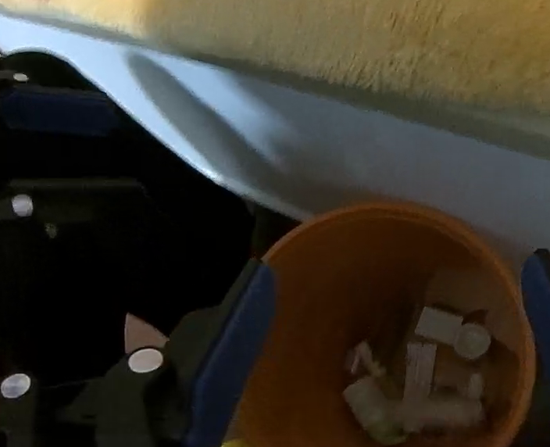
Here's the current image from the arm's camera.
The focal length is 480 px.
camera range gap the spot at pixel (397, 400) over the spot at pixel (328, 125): 7.7 inches
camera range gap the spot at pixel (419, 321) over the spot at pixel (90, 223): 15.8 inches
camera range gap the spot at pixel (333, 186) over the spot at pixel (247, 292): 13.7 inches
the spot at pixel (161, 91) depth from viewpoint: 19.0 inches
